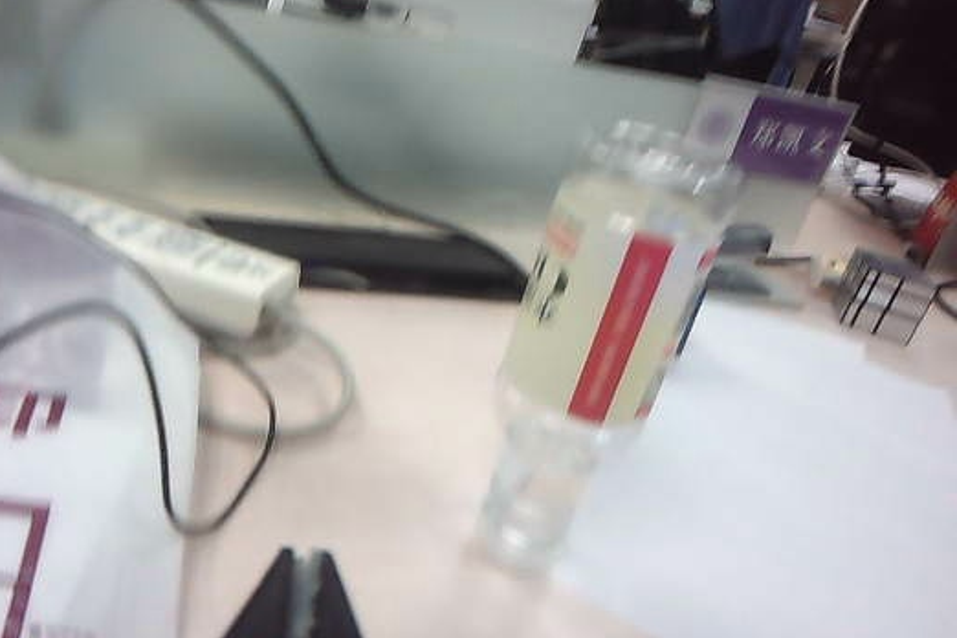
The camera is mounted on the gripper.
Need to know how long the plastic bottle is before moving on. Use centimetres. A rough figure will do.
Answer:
20
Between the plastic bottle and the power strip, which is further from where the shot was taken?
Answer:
power strip
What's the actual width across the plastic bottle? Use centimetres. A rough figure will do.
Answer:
6
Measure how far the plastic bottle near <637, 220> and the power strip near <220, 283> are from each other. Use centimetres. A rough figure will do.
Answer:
25
